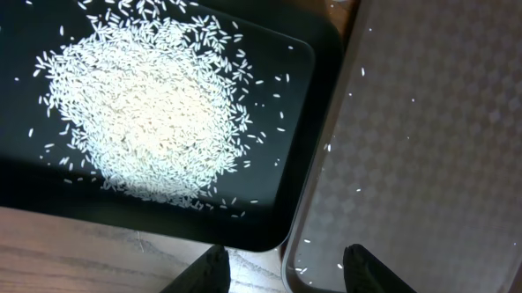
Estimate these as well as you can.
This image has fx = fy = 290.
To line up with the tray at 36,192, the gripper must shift left.
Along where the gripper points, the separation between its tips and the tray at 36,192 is one hundred thirteen millimetres.
